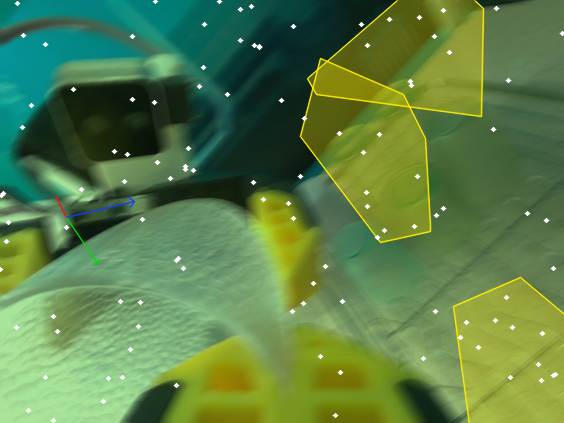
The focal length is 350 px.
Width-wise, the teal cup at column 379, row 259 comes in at 2.6 inches.
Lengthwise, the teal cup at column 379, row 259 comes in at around 4.8 inches.
